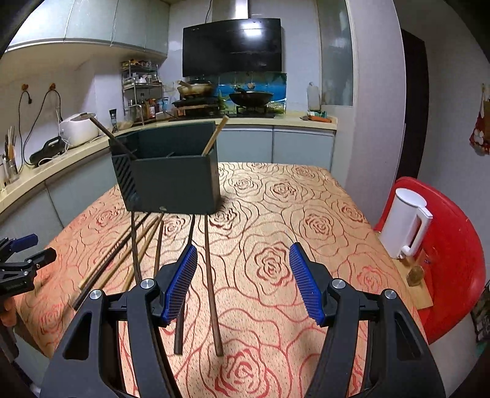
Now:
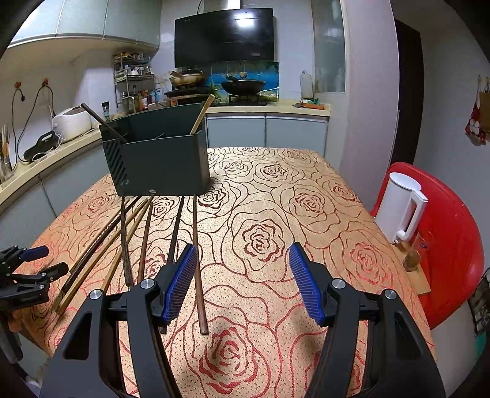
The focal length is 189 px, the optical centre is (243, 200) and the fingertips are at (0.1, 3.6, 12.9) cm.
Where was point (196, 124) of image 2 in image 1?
[209, 145]
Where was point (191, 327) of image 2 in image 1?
[207, 349]
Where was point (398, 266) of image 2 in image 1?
[402, 287]
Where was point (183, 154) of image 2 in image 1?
[195, 174]
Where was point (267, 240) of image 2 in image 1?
[278, 263]
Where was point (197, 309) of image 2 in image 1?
[212, 332]
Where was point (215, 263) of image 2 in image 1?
[229, 286]
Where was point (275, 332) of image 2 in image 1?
[286, 353]
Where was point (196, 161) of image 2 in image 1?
[208, 182]
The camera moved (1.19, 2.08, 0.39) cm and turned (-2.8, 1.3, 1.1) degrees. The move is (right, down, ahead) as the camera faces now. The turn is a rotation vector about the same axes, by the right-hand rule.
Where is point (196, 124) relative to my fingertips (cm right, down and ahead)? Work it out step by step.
Same point in image 1: (209, 145)
Lens distortion: too large to triangulate
Depth ≈ 27.2 cm
Right of the camera ≈ -7.3 cm
Down from the camera ≈ -12.0 cm
From the fingertips = (right, down, depth) − fingertips = (-7.3, -12.0, 27.2) − (0.1, 3.6, 12.9) = (-7.4, -15.6, 14.3) cm
Would closing now pinch that exact spot? no
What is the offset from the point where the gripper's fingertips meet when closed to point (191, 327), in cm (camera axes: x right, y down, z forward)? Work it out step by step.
Same point in image 1: (207, 349)
Lens distortion: significant, but it mostly cancels in the depth
With the camera's turn undone = (207, 349) rotated by (2.8, -1.3, -1.1) degrees = (207, 336)
Disparity in x = 207 − 191 = 16 px
Pixels from centre = 207 − 243 = -36 px
Depth = (focal length × move right − pixels from centre × move ahead) / disparity = (189 × 1.19 − (-36) × 0.39) / 16 = (224.91 − (-14.04)) / 16 = 238.95 / 16 = 14.9 cm
Right of the camera ≈ -5.0 cm
Down from the camera ≈ 12.4 cm
From the fingertips = (right, down, depth) − fingertips = (-5.0, 12.4, 14.9) − (0.1, 3.6, 12.9) = (-5.1, 8.8, 2.0) cm
Would closing now pinch that exact spot? no
